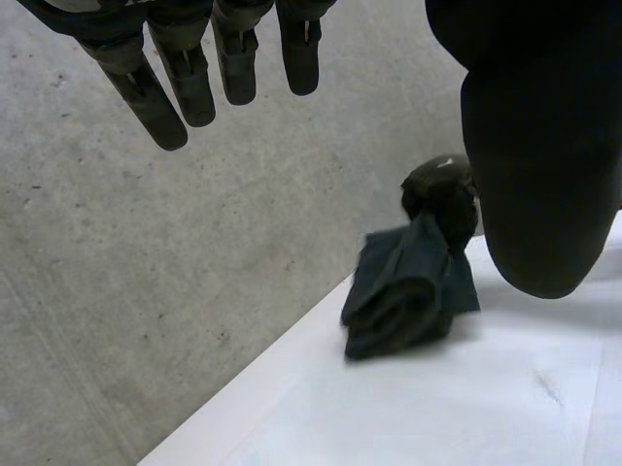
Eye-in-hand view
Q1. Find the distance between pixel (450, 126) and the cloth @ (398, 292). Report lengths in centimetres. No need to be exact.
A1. About 110 cm

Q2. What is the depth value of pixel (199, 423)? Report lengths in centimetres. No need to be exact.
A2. About 59 cm

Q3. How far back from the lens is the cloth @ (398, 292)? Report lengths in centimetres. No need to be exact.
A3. About 49 cm

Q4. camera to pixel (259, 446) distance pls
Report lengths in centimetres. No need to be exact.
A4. About 46 cm

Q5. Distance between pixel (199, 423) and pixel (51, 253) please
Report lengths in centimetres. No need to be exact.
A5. About 34 cm

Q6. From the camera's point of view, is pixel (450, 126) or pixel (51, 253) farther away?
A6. Pixel (450, 126)

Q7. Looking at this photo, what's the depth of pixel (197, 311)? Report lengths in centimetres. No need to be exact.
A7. About 68 cm

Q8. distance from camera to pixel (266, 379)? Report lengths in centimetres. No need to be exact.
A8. About 63 cm

